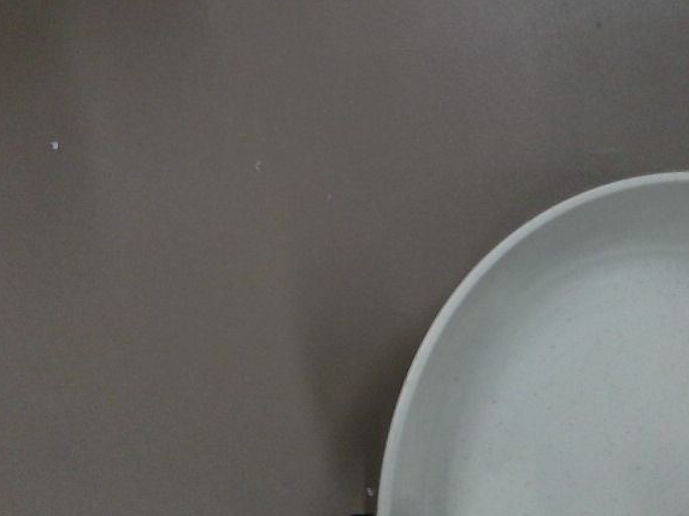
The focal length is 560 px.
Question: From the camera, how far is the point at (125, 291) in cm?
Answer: Approx. 17 cm

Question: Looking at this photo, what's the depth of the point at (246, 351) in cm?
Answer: Approx. 17 cm

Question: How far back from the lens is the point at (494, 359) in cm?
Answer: Approx. 17 cm

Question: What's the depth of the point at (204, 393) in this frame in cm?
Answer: Approx. 16 cm

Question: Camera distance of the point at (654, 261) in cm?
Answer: Approx. 17 cm

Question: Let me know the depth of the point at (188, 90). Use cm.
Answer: Approx. 18 cm

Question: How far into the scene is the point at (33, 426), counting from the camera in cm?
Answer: Approx. 16 cm

